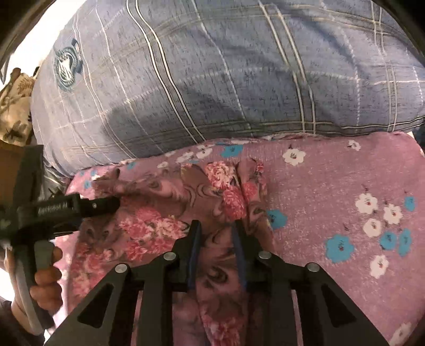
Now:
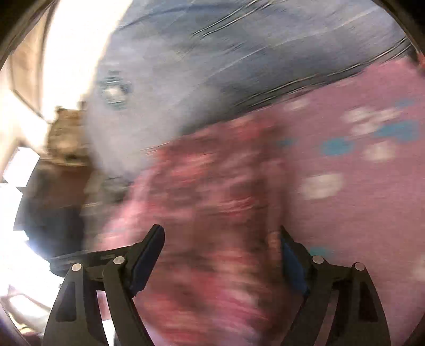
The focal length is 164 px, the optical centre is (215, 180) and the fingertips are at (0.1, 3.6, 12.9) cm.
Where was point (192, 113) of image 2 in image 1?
[146, 121]
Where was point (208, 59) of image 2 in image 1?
[189, 55]
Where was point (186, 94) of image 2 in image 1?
[144, 94]
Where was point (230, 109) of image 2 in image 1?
[195, 130]
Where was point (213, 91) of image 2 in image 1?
[182, 100]
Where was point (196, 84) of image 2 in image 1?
[163, 84]
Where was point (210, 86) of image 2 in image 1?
[180, 93]
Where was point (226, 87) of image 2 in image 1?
[201, 100]
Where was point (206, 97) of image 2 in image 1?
[171, 105]
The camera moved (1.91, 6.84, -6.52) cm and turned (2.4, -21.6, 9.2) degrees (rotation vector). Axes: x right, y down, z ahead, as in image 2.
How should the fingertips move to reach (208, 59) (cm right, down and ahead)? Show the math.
In image 1: (189, 55)
Lens distortion: too large to triangulate
Depth ≈ 22.7 cm
Right of the camera ≈ -1.2 cm
Down from the camera ≈ -21.1 cm
From the fingertips = (right, down, depth) - fingertips = (-1.2, -21.1, 22.7) - (0.1, 3.6, 12.9) = (-1.3, -24.7, 9.8) cm
Would closing now pinch that exact spot? no
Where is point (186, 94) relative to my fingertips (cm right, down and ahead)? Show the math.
In image 1: (144, 94)
Lens distortion: too large to triangulate
Depth ≈ 29.1 cm
Right of the camera ≈ -5.8 cm
Down from the camera ≈ -17.1 cm
From the fingertips = (right, down, depth) - fingertips = (-5.8, -17.1, 29.1) - (0.1, 3.6, 12.9) = (-5.9, -20.7, 16.2) cm
Would closing now pinch that exact spot? no
